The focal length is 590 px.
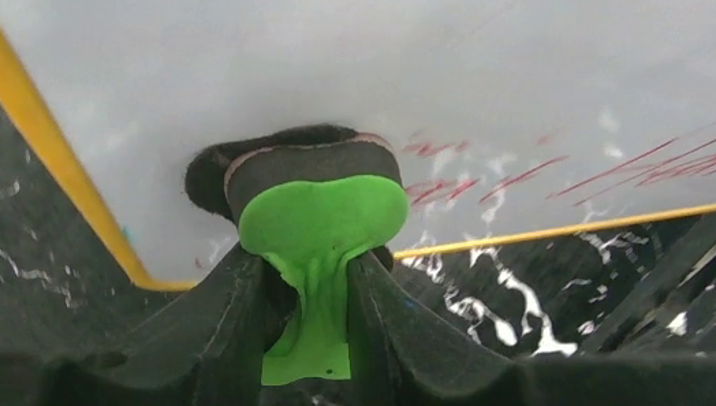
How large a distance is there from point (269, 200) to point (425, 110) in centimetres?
3.8

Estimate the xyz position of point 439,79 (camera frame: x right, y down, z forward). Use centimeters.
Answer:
(1.6, -2.4, 11.7)

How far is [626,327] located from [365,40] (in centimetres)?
25.6

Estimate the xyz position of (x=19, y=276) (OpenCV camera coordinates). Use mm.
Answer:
(-131, 29, 219)

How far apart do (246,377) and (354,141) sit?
0.051 meters

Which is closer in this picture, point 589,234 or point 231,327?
point 231,327

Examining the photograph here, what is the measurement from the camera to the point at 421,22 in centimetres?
10.0

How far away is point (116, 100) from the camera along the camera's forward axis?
0.105 meters

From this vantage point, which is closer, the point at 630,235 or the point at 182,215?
the point at 182,215

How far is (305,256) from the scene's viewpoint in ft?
0.405

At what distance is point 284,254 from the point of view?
122 millimetres

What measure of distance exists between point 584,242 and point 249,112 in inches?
8.48

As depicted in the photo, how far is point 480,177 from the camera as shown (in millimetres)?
167

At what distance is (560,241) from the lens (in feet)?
0.919

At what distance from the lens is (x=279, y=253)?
0.398ft

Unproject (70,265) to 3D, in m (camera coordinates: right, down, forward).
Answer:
(-0.113, 0.025, 0.224)

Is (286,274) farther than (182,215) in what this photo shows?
No

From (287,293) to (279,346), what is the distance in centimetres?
1.7

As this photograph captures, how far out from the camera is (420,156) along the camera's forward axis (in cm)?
14.6

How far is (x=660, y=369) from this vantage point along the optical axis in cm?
3.5

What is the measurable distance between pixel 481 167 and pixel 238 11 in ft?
0.298

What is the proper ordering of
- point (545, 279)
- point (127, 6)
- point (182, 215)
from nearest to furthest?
point (127, 6) → point (182, 215) → point (545, 279)

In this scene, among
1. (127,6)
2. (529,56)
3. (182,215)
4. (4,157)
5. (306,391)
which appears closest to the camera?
(127,6)
